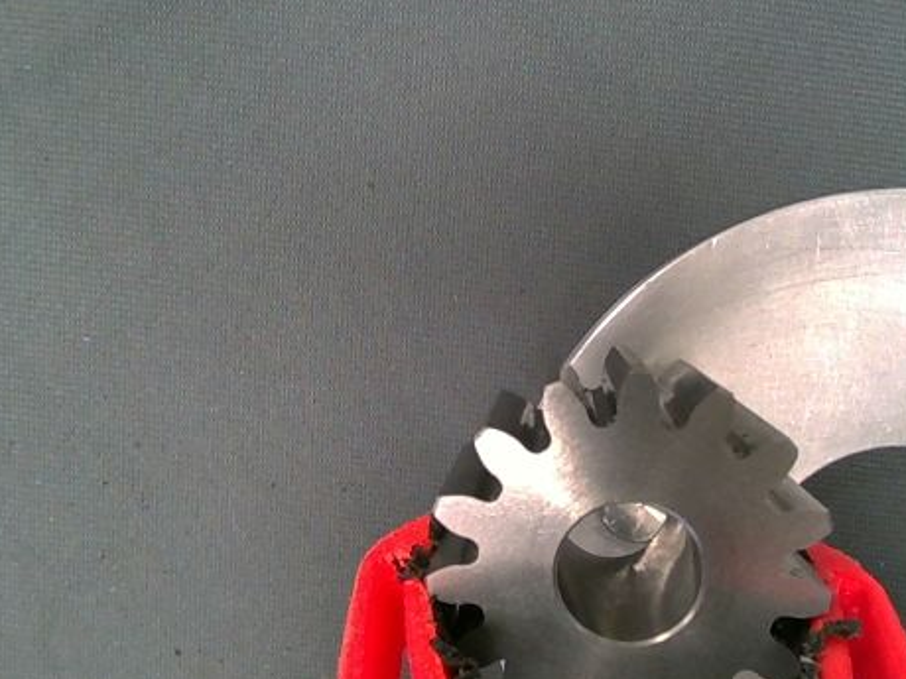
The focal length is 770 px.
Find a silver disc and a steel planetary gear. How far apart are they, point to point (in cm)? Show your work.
Silver disc: pixel (873, 319), depth ≈ 11.9 cm
Steel planetary gear: pixel (660, 546), depth ≈ 9.2 cm
Offset in the image plane ≈ 4.8 cm
Depth offset = 11.9 - 9.2 = 2.7 cm
Distance = √(offset in the image plane² + depth offset²) = √(4.8² + 2.7²) = 5.5 cm
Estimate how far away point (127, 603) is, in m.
0.133
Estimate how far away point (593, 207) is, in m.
0.129
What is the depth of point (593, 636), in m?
0.079
